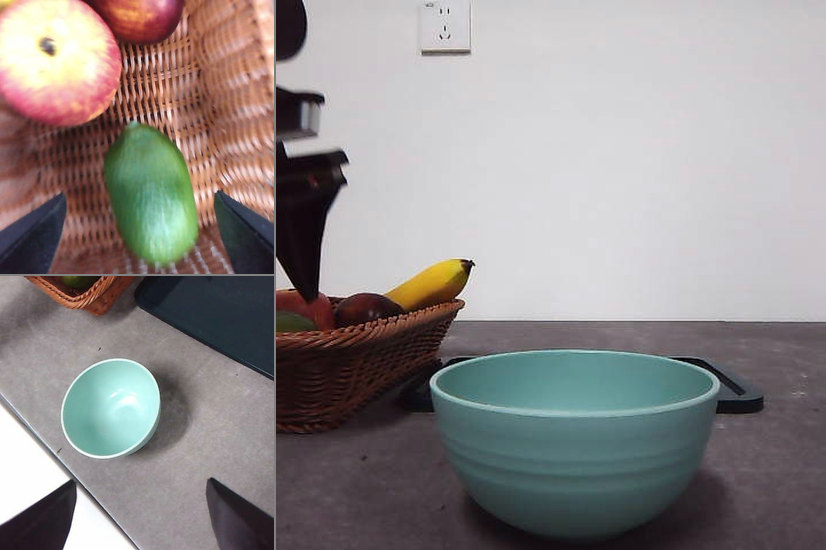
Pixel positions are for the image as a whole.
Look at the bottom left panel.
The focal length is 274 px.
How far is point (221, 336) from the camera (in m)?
0.346
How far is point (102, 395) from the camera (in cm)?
35.8
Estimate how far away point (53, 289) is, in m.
0.376
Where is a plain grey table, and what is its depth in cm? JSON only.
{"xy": [228, 460], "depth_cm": 30.5}
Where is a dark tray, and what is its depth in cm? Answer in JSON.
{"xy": [257, 318], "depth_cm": 33.9}
